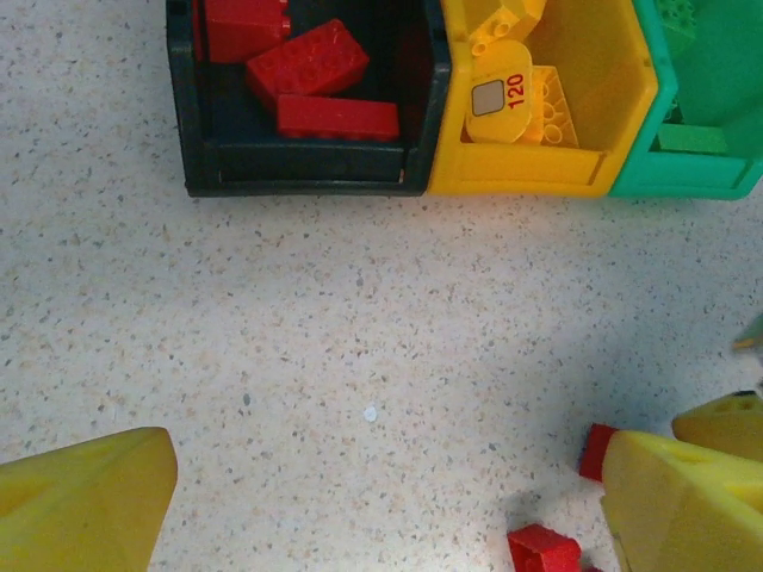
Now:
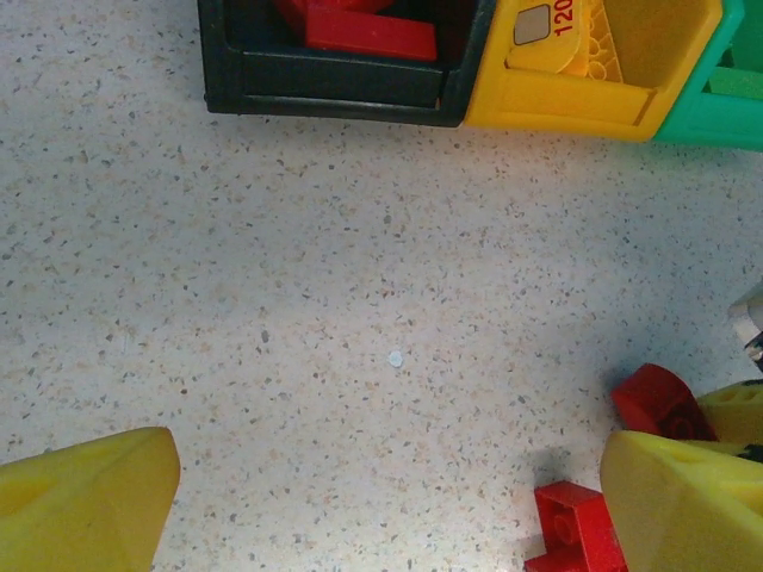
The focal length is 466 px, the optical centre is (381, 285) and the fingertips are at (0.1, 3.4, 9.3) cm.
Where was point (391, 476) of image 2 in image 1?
[368, 527]
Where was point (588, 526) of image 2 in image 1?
[555, 571]
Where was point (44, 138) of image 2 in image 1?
[40, 225]
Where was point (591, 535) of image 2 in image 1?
out of view
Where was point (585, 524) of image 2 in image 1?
[552, 569]
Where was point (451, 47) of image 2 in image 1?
[412, 123]
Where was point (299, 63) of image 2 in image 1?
[270, 151]
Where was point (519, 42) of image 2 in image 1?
[477, 113]
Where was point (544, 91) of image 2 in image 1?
[500, 160]
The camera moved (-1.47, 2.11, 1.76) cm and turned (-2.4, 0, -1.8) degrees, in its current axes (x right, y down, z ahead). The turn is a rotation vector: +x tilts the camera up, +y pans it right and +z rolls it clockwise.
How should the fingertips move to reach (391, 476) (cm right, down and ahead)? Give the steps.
In image 1: (368, 527)
Lens distortion: small
With the camera's turn undone = (368, 527) rotated by (2.4, 0, 1.8) degrees = (361, 502)
Disparity in x = 361 − 391 = -30 px
Pixels from centre = 361 − 381 = -20 px
Depth = (focal length × move right − pixels from centre × move ahead) ÷ disparity = (466 × (-1.47) − (-20) × 1.76) ÷ (-30) = (-685.02 − (-35.2)) ÷ (-30) = -649.82 ÷ (-30) = 21.7 cm
Right of the camera = (x − centre x) × depth ÷ focal length = (391 − 381) × 21.7 ÷ 466 = 0.5 cm
Down from the camera = (y − centre y) × depth ÷ focal length = (476 − 285) × 21.7 ÷ 466 = 8.9 cm
From the fingertips = (right, down, depth) − fingertips = (0.5, 8.9, 21.7) − (0.1, 3.4, 9.3) = (0.4, 5.5, 12.4) cm
Is that point where the fingertips would close? no
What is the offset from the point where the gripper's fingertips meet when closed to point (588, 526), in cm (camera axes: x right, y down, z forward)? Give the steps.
In image 1: (555, 571)
Lens distortion: small
With the camera's turn undone = (555, 571) rotated by (2.4, 0, 1.8) degrees = (542, 550)
Disparity in x = 542 − 588 = -46 px
Pixels from centre = 542 − 381 = 161 px
Depth = (focal length × move right − pixels from centre × move ahead) ÷ disparity = (466 × (-1.47) − 161 × 1.76) ÷ (-46) = (-685.02 − 283.36) ÷ (-46) = -968.38 ÷ (-46) = 21.1 cm
Right of the camera ≈ 9.5 cm
Down from the camera ≈ 11.1 cm
From the fingertips = (right, down, depth) − fingertips = (9.5, 11.1, 21.1) − (0.1, 3.4, 9.3) = (9.4, 7.7, 11.8) cm
Is that point where the fingertips would close? no
